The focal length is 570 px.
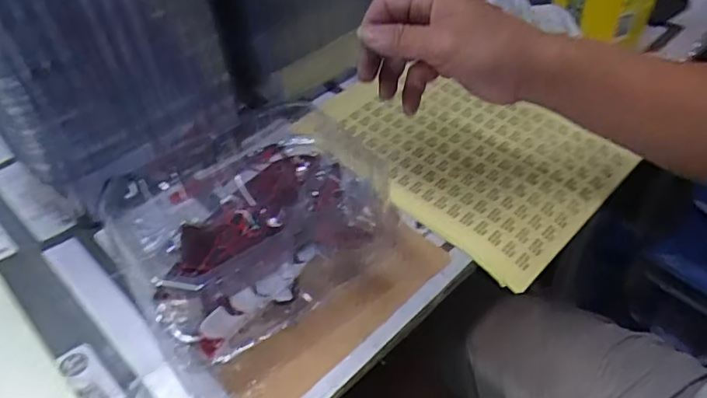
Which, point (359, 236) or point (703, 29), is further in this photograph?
point (703, 29)

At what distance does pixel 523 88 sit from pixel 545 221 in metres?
0.15

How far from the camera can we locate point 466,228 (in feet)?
1.66

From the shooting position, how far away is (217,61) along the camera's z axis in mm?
542

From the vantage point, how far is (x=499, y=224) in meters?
0.51

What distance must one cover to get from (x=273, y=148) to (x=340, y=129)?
74mm

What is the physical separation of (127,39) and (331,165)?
193 mm

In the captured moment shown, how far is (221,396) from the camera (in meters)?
0.41

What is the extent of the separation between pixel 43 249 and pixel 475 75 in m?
0.41

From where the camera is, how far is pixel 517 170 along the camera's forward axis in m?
0.55

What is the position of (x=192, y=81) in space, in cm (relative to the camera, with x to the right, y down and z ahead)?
(-14.9, -10.9, 52.7)

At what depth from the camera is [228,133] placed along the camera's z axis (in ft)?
1.91

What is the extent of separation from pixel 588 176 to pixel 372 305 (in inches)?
9.70

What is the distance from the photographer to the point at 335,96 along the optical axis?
25.75 inches

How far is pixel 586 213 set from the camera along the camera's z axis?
51.9cm

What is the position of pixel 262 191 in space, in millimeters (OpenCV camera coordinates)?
(-73, -6, 458)

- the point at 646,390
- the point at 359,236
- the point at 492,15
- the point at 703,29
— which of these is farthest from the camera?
the point at 703,29

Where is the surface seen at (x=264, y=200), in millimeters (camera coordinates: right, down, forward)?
(-71, 2, 453)

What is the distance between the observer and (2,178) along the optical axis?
589 mm

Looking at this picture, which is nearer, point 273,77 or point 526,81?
point 526,81

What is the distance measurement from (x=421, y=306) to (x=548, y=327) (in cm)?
25.9

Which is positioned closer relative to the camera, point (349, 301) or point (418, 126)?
point (349, 301)

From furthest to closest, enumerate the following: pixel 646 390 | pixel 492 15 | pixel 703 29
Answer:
pixel 703 29, pixel 646 390, pixel 492 15
